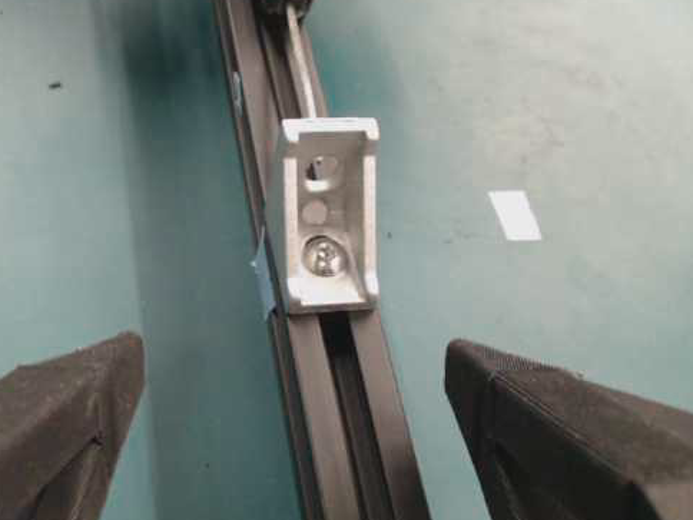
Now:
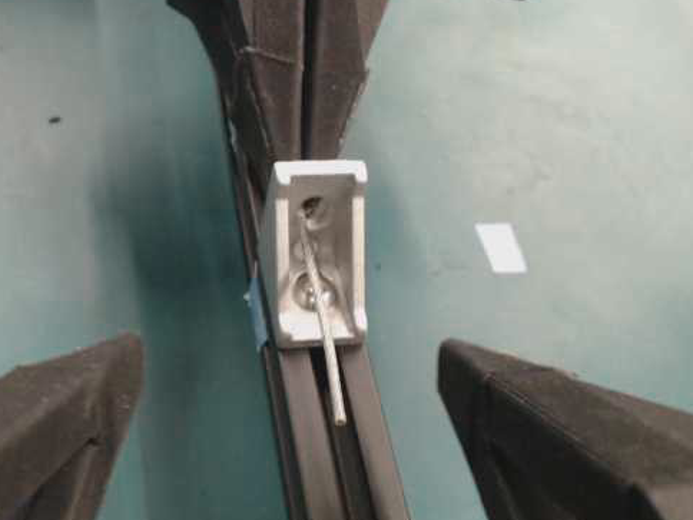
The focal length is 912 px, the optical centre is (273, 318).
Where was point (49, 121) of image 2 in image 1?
[49, 86]
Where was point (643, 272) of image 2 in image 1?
[661, 241]
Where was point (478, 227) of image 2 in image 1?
[491, 194]
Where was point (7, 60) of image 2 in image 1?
[7, 26]
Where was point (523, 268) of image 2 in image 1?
[537, 236]
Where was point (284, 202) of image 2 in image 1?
[292, 162]
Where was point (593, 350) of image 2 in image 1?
[610, 319]
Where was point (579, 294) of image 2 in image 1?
[595, 263]
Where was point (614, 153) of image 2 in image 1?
[631, 120]
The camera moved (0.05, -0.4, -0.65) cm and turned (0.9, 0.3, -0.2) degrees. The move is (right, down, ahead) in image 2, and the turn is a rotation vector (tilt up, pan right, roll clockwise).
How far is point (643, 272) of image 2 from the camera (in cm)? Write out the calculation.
Match in image 1: (661, 241)
Lens distortion: small
Without the rotation = (661, 241) rotated by (-0.9, -0.3, 0.2) degrees = (655, 257)
Shift in y = 257 - 272 = -15 px
Pixels from centre = 257 - 318 = -61 px
Depth = (focal length · move down - pixels from centre · move ahead) / shift = (912 · (-0.4) - (-61) · (-0.65)) / (-15) = (-364.8 - 39.65) / (-15) = -404.45 / (-15) = 27.0 cm
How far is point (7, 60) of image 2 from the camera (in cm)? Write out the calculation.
Match in image 1: (7, 26)
Lens distortion: small
Without the rotation = (7, 26) rotated by (-0.9, -0.3, 0.2) degrees = (4, 40)
Shift in y = 40 - 60 = -20 px
Pixels from centre = 40 - 318 = -278 px
Depth = (focal length · move down - pixels from centre · move ahead) / shift = (912 · (-0.4) - (-278) · (-0.65)) / (-20) = (-364.8 - 180.7) / (-20) = -545.5 / (-20) = 27.3 cm
